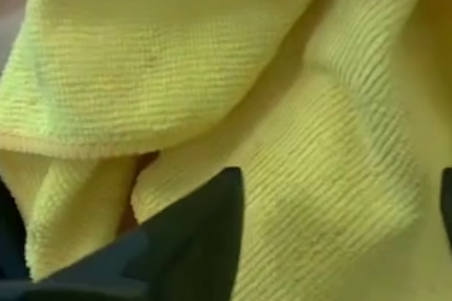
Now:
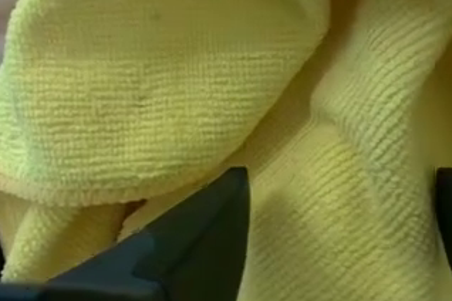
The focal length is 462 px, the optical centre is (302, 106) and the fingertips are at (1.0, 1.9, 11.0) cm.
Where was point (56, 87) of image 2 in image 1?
[75, 51]
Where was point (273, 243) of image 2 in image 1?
[278, 177]
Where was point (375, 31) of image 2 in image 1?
out of view
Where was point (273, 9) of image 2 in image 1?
out of view
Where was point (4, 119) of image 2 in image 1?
[23, 87]
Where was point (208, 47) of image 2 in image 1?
[210, 9]
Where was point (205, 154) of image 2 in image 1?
[212, 105]
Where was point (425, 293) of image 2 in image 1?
[413, 210]
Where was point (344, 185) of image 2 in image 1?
[338, 124]
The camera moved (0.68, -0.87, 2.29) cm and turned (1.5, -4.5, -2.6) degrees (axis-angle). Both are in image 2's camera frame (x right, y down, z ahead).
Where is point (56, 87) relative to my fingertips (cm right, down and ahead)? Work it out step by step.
In image 1: (75, 51)
Lens distortion: small
With the camera's turn undone = (75, 51) rotated by (-1.5, 4.5, 2.6) degrees = (121, 56)
Parallax in x = 121 - 56 = 65 px
Pixels from centre = 121 - 302 = -181 px
Depth = (focal length * move right - pixels from centre * move ahead) / parallax = (462 * 0.68 - (-181) * 2.29) / 65 = (314.16 - (-414.49)) / 65 = 728.65 / 65 = 11.2 cm
Right of the camera = (x - centre x) * depth / focal length = (56 - 302) * 11.2 / 462 = -6.0 cm
Down from the camera = (y - centre y) * depth / focal length = (87 - 106) * 11.2 / 462 = -0.5 cm
From the fingertips = (right, down, depth) - fingertips = (-6.0, -0.5, 11.2) - (1.0, 1.9, 11.0) = (-7.0, -2.4, 0.2) cm
If I closed now, would that point be between the fingertips? no
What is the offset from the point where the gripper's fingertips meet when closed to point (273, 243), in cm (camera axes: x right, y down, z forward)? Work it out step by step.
In image 1: (278, 177)
Lens distortion: small
With the camera's turn undone = (278, 177) rotated by (-1.5, 4.5, 2.6) degrees = (311, 189)
Parallax in y = 189 - 243 = -54 px
Pixels from centre = 189 - 106 = 83 px
Depth = (focal length * move down - pixels from centre * move ahead) / parallax = (462 * (-0.87) - 83 * 2.29) / (-54) = (-401.94 - 190.07) / (-54) = -592.01 / (-54) = 11.0 cm
Right of the camera = (x - centre x) * depth / focal length = (273 - 302) * 11.0 / 462 = -0.7 cm
Down from the camera = (y - centre y) * depth / focal length = (243 - 106) * 11.0 / 462 = 3.3 cm
From the fingertips = (right, down, depth) - fingertips = (-0.7, 3.3, 11.0) - (1.0, 1.9, 11.0) = (-1.7, 1.4, 0.0) cm
If I closed now, would that point be between the fingertips? maybe
